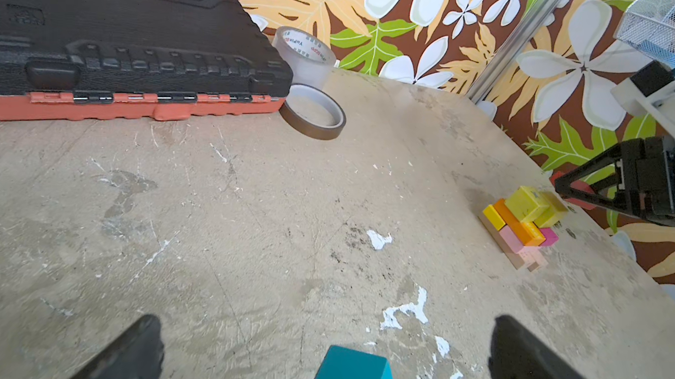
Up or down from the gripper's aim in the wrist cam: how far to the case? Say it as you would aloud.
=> Up: four centimetres
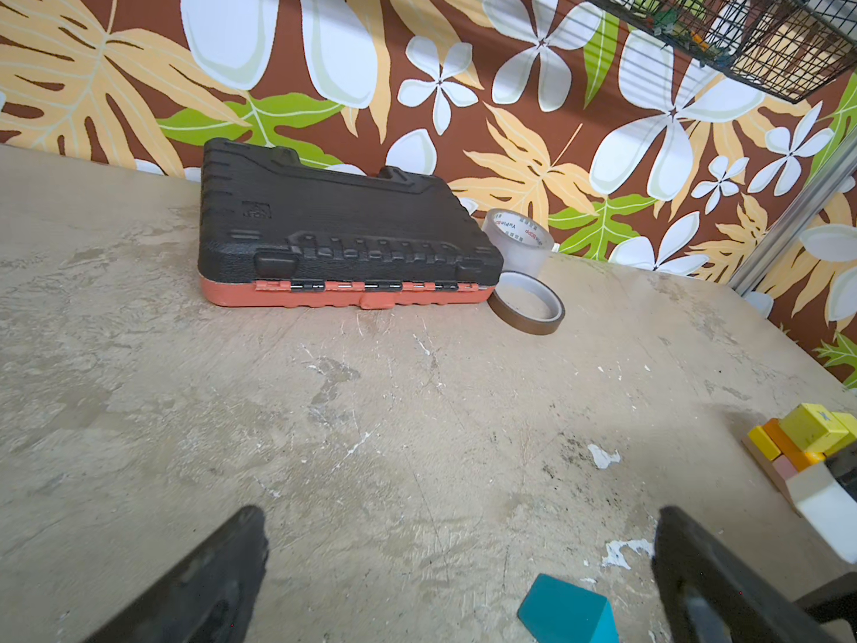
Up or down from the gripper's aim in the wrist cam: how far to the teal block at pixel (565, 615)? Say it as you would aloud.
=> Down: fourteen centimetres
